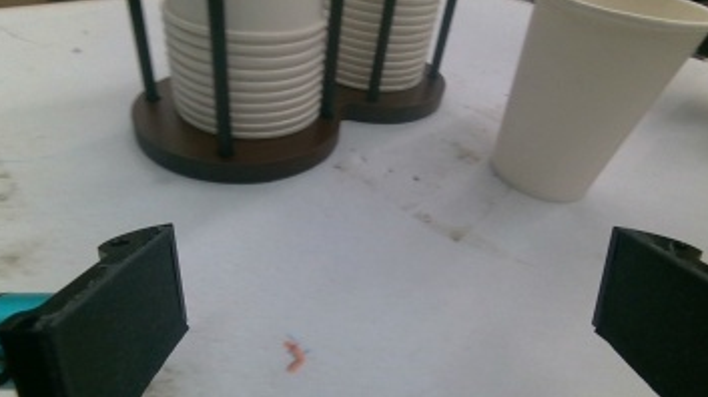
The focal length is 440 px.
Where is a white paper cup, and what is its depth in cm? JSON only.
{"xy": [610, 45], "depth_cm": 17.0}
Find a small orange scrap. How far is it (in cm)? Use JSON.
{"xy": [291, 345], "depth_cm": 14.2}
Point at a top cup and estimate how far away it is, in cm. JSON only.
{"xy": [273, 21], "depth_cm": 17.9}
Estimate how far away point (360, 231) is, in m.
0.188
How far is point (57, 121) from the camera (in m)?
0.220
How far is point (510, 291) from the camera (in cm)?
17.3
